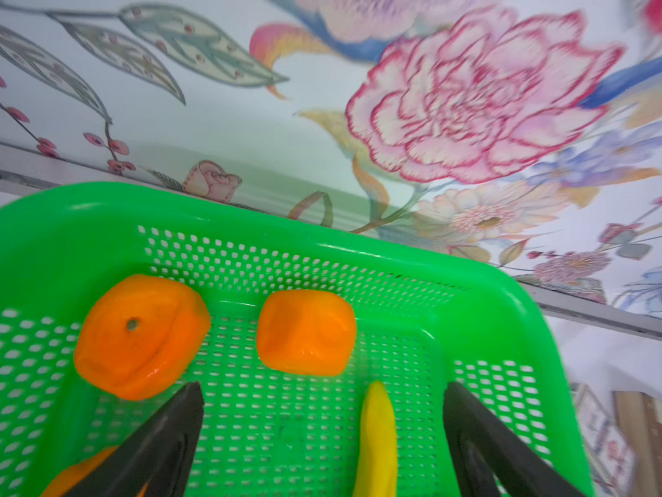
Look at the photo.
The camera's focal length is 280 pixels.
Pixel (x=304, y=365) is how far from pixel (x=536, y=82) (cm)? 21.8 cm
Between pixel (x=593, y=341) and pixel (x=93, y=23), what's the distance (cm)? 59.3 cm
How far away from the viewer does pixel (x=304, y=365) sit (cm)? 19.0 cm
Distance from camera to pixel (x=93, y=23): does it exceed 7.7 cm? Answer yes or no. yes
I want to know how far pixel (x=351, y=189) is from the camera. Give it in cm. 26.0 cm
